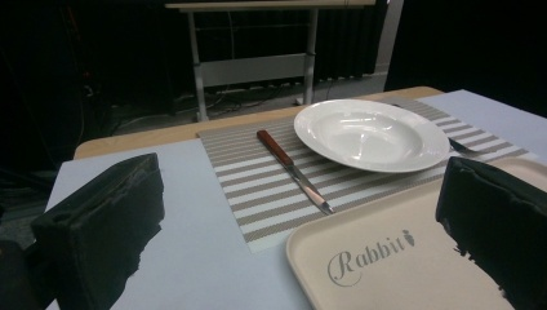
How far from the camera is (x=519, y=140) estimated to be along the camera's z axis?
453 millimetres

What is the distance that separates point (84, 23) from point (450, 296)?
1946mm

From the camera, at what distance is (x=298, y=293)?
0.757ft

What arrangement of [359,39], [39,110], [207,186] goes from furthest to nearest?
[359,39]
[39,110]
[207,186]

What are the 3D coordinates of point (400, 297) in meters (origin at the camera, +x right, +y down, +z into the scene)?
(0.103, 0.115, 0.226)

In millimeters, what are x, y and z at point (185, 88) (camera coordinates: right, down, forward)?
(-686, -519, 2172)

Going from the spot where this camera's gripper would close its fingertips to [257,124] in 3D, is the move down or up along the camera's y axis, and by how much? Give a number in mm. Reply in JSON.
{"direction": "up", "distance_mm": 61}

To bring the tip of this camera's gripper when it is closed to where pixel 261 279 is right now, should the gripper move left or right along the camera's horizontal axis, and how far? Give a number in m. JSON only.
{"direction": "left", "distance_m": 0.020}

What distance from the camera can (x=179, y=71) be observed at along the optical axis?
6.867 ft

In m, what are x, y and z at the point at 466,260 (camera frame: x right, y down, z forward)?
(0.178, 0.097, 0.256)

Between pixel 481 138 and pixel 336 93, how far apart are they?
1979 mm

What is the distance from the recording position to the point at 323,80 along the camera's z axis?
2561 mm

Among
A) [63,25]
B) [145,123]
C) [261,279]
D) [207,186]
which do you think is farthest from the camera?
[145,123]

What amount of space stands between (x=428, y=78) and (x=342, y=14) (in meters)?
1.29

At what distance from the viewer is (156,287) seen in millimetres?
233

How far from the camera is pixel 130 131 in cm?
176.5

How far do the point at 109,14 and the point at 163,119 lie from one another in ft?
2.23

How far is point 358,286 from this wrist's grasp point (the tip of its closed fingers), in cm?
16.9

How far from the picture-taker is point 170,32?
194.9 cm

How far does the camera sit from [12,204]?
1230 mm

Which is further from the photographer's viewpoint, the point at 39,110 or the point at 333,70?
the point at 333,70

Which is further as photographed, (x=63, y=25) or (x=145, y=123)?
(x=145, y=123)

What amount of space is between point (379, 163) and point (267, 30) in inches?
75.50

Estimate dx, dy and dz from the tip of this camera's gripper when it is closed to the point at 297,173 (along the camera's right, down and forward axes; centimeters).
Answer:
(2.1, 1.6, 24.8)

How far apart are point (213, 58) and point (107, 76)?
2.177 feet

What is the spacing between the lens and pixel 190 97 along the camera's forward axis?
7.249 feet

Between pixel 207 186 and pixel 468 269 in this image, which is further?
pixel 207 186
